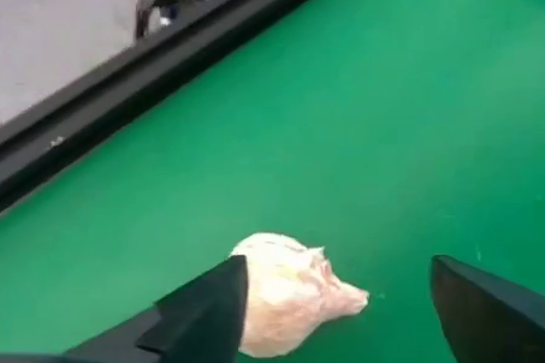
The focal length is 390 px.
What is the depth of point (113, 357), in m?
0.055
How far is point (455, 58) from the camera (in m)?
0.220
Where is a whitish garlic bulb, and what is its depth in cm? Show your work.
Position in the image: (298, 297)
Opposite edges: (296, 241), (305, 339)
Size in the image = √((305 − 296)² + (339 − 241)²) = 98 px
Real size ≈ 3.5 cm
Distance = focal length × real size ÷ size in the image = 390 × 3.5 ÷ 98 = 13.9 cm
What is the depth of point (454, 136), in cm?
20.6
